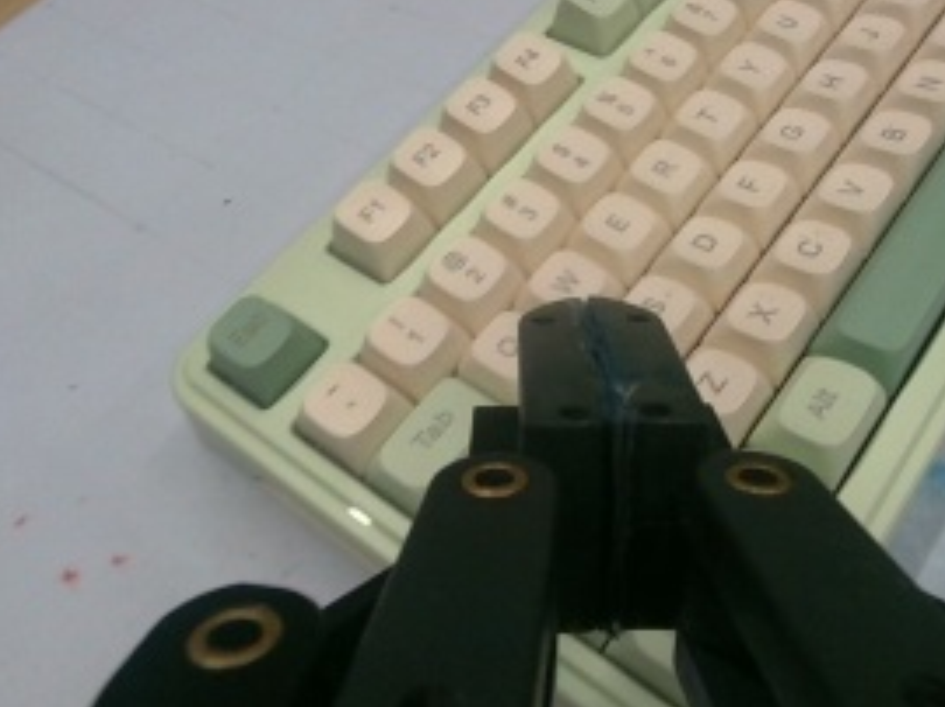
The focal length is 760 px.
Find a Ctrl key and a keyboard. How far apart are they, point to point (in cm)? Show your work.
Ctrl key: at (267, 348), depth ≈ 15.4 cm
Keyboard: at (792, 166), depth ≈ 16.8 cm
Difference in the image plane ≈ 11.9 cm
Depth difference = 16.8 − 15.4 = 1.4 cm
Total distance = √(difference in the image plane² + depth difference²) = √(11.9² + 1.4²) = 12.0 cm
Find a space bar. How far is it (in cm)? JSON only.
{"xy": [890, 309], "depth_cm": 14.6}
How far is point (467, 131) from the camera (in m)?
0.18
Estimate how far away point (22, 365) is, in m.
0.21
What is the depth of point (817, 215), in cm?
16.1
